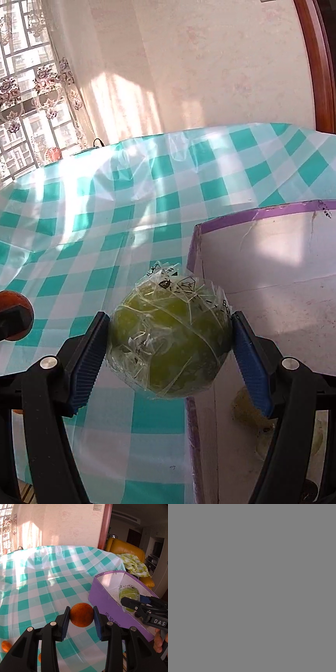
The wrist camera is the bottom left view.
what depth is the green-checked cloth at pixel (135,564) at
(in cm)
Around 98.7 centimetres.
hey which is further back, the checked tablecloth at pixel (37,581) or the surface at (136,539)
The surface at (136,539) lies farther out.
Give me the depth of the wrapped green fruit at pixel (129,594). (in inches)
5.8 inches, roughly.
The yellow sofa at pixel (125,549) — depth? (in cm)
117.9 centimetres or so.
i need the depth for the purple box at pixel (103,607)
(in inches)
About 10.5 inches.
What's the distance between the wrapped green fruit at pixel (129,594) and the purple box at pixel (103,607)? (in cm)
About 13.5 centimetres, straight-line.
